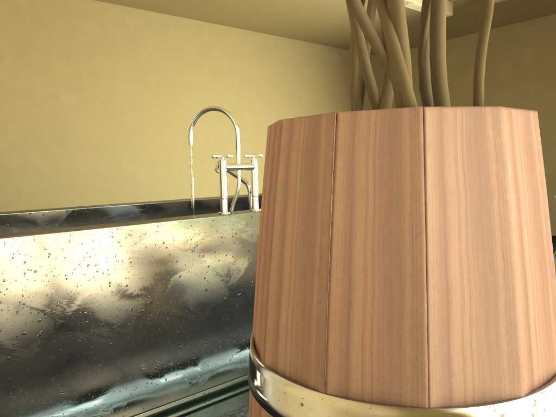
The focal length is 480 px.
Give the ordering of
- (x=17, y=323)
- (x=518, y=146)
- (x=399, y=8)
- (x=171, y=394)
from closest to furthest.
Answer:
(x=399, y=8)
(x=518, y=146)
(x=17, y=323)
(x=171, y=394)

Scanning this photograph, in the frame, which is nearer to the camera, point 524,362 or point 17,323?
point 524,362

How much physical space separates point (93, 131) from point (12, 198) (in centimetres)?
100

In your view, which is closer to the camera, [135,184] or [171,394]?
[171,394]

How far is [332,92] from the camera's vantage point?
7.09 metres

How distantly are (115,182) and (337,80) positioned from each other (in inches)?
145

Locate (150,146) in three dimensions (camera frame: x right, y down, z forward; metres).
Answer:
(-1.41, -0.61, 5.32)

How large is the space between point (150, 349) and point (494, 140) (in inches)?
68.1

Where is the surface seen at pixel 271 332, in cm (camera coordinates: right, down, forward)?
(0, 8, 31)

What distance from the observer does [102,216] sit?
2.62 m

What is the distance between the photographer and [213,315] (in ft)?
6.40

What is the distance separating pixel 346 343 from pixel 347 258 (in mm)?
47

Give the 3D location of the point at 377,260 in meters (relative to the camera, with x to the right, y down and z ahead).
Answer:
(0.05, 0.03, 0.26)

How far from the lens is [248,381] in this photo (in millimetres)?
340

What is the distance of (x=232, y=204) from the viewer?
6.85ft

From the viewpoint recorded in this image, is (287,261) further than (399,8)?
Yes

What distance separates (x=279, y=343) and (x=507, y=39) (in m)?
6.93

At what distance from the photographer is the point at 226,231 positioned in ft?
6.48

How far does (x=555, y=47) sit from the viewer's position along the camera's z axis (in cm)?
576

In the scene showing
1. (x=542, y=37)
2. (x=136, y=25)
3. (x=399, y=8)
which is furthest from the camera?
(x=542, y=37)

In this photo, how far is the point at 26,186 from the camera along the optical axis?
4.54 meters

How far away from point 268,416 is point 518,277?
173 mm

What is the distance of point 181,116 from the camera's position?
5543 millimetres
